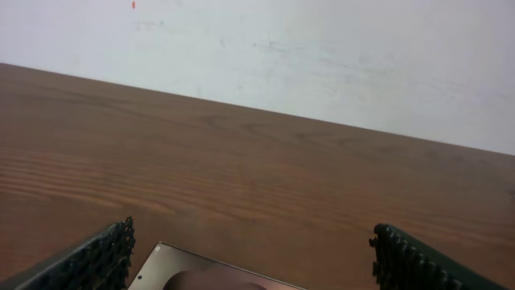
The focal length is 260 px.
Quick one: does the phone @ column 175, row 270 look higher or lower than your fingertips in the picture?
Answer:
The phone @ column 175, row 270 is lower in the picture.
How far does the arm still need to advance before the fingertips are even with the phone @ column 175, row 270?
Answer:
That'd be 0.094m.
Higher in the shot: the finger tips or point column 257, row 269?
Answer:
The finger tips are higher in the shot.
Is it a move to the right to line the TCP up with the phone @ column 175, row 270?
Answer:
no
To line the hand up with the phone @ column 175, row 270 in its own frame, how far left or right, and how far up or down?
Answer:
Move the gripper 0.077m to the left and 0.137m down.
